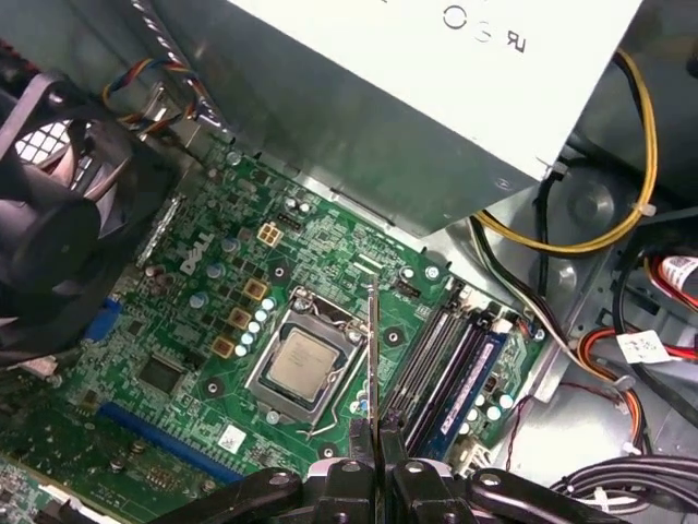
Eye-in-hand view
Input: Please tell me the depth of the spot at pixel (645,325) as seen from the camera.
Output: about 26.1 centimetres
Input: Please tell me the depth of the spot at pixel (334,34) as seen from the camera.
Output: about 11.0 centimetres
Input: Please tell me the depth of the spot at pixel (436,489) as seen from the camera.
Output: about 9.3 centimetres
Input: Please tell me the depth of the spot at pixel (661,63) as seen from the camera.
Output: about 17.6 centimetres
